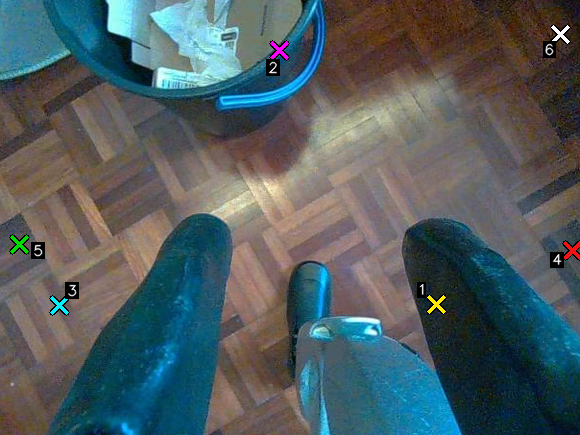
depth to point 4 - 64 centimetres
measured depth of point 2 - 38 centimetres
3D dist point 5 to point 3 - 13 centimetres
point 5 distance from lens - 68 centimetres
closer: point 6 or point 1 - point 1
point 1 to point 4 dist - 71 centimetres
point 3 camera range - 67 centimetres
